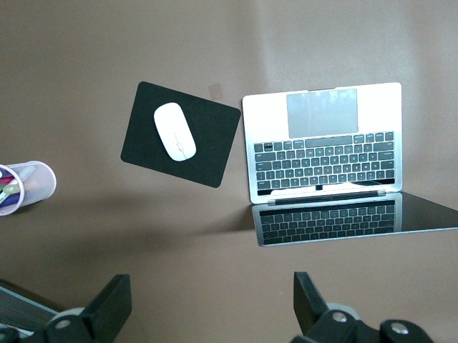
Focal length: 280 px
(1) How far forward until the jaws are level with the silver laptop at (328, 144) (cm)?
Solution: 38.1
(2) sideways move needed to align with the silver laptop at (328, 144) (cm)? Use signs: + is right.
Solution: 19.7
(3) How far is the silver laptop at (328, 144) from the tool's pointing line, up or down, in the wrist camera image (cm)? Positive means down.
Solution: -8.7
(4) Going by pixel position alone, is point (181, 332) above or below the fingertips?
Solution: below
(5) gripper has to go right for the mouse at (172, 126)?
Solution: no
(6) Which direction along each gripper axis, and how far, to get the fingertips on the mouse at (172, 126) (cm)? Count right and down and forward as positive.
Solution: (-10.0, -12.0, 36.8)
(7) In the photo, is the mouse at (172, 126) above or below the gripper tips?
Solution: above
